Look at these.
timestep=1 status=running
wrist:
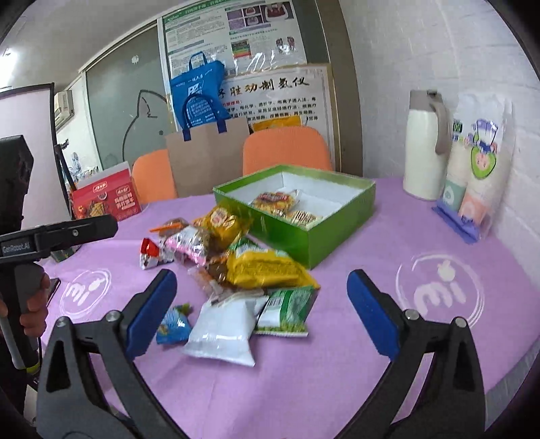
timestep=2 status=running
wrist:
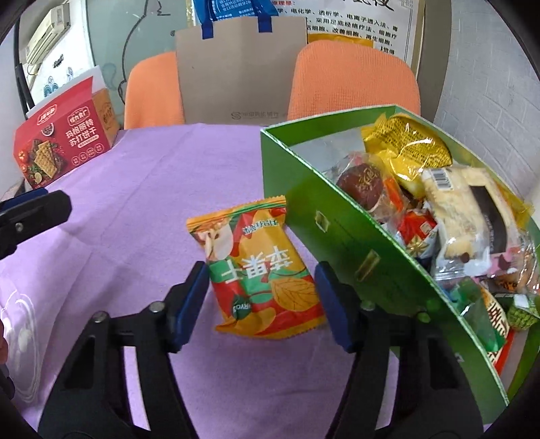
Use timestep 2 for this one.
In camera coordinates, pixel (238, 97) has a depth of 58 cm.
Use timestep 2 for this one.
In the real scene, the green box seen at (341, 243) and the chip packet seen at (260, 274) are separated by 5 cm, point to point.
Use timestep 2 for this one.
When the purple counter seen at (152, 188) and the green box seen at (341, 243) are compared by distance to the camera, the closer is the green box.
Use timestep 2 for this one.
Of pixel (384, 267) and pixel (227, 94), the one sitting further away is pixel (227, 94).
